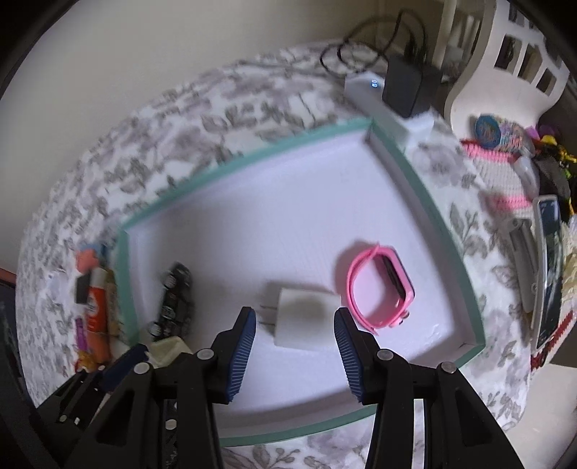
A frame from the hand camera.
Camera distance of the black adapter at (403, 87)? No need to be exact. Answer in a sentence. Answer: Measured from the camera, the black adapter at (403, 87) is 15 cm away.
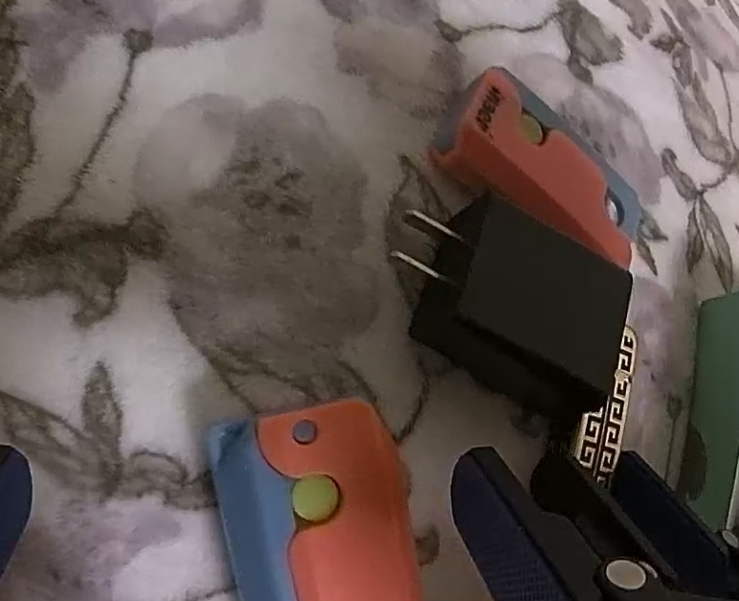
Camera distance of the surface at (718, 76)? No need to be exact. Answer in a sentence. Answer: Measured from the camera, the surface at (718, 76) is 26 cm away.
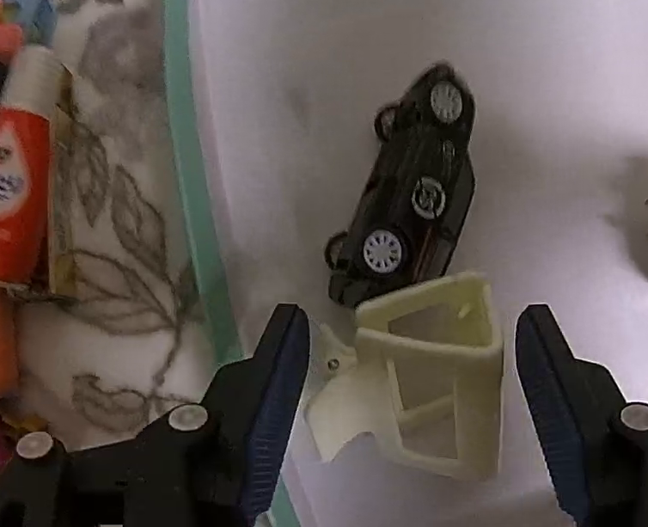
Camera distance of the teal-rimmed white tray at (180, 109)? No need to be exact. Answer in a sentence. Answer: Measured from the camera, the teal-rimmed white tray at (180, 109) is 15 cm away.
